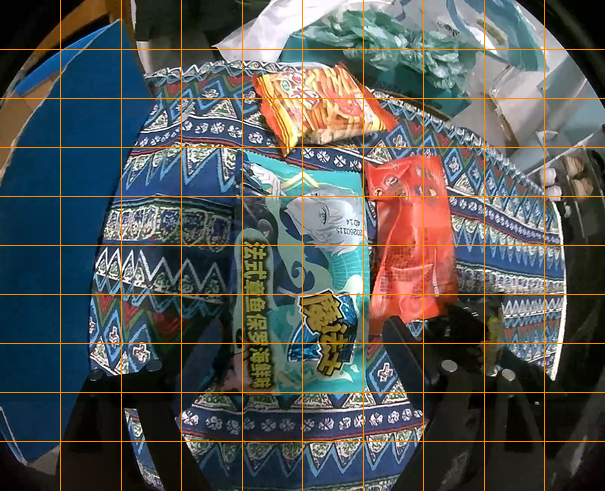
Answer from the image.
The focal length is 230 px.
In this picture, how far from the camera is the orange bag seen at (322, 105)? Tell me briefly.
It's about 137 millimeters away.
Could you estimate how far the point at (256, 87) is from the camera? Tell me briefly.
Estimated at 146 millimeters.
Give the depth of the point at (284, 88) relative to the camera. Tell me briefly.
Maybe 134 millimeters.
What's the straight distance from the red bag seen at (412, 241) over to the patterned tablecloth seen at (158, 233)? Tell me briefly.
It comes to 170 millimeters.
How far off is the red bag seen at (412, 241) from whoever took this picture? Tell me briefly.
Close to 148 millimeters.
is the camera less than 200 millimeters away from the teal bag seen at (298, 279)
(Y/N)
Y
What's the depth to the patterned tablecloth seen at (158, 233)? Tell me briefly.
I'd say 129 millimeters.
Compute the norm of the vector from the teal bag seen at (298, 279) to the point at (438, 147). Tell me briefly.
About 202 millimeters.
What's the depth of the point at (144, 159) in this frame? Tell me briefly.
Its depth is about 151 millimeters.
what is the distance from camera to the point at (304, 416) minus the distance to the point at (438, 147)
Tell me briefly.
Just about -59 millimeters.
